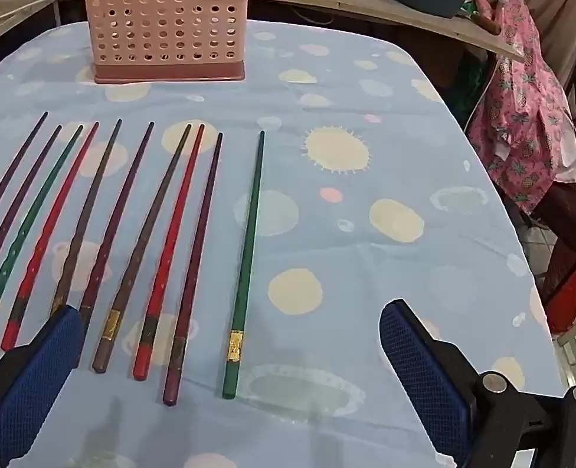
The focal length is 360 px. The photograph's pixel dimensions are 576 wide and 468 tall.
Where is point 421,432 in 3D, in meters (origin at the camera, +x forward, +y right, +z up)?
(0.184, 0.083, -0.117)

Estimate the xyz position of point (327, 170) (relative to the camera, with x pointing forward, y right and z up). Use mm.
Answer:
(315, 35, 55)

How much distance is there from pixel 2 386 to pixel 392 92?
477 millimetres

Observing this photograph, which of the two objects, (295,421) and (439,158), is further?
(439,158)

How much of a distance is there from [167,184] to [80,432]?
0.641 feet

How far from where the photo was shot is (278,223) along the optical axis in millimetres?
269

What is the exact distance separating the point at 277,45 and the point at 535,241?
1542 mm

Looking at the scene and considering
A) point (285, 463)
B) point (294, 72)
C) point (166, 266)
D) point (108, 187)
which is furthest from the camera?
point (294, 72)

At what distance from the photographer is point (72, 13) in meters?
0.640

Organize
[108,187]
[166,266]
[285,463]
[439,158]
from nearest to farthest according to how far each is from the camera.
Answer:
[285,463], [166,266], [108,187], [439,158]

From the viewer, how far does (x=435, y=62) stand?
2.716 ft

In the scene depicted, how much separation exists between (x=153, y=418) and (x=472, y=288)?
0.235 meters

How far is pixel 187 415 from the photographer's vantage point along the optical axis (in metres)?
0.174

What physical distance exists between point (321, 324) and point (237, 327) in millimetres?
51

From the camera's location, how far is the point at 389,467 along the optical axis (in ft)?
0.555

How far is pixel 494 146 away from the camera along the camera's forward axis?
891 millimetres

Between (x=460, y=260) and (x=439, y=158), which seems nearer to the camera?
(x=460, y=260)

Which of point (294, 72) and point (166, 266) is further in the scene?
point (294, 72)

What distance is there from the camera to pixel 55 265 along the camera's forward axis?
0.706 feet

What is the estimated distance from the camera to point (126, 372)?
182 mm

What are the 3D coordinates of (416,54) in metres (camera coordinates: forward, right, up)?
(0.813, 0.344, 0.444)

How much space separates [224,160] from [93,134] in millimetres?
135

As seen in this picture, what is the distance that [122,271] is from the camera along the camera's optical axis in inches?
8.80
